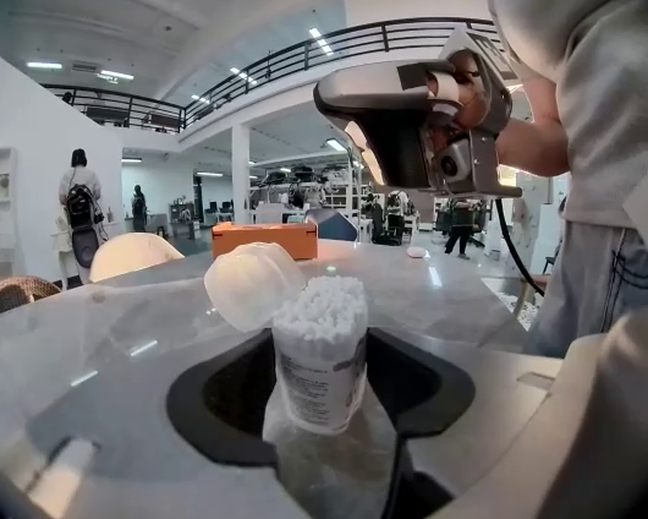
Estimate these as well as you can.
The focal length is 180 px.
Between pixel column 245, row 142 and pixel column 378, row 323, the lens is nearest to pixel column 378, row 323.
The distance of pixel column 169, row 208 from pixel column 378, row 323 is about 614cm.
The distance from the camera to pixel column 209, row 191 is 549cm.
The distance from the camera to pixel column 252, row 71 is 245cm.
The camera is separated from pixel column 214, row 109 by 306cm.
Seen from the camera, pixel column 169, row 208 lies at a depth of 418cm.
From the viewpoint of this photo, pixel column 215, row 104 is 300cm away.
